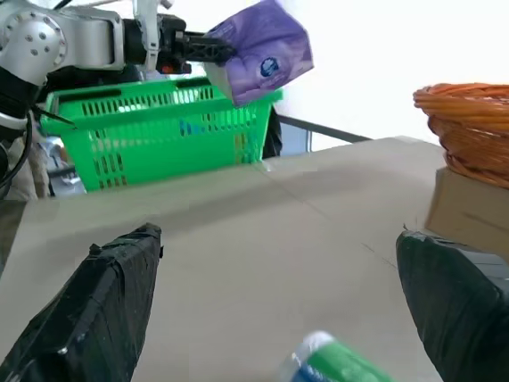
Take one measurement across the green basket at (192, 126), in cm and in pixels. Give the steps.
Physical span ~ 35.3 cm
Edges: (63, 142), (268, 118)
Span in the image = sqrt((268 - 63)**2 + (142 - 118)**2) = 206 px
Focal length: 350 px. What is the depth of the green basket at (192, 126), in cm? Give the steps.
Depth = focal length * physical span / span in the image = 350 * 35.3 / 206 = 60.0 cm
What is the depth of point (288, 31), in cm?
42.3
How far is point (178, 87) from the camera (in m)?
0.78
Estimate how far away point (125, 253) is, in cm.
7.8
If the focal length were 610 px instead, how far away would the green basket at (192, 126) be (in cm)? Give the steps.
Depth = focal length * physical span / span in the image = 610 * 35.3 / 206 = 104.5 cm
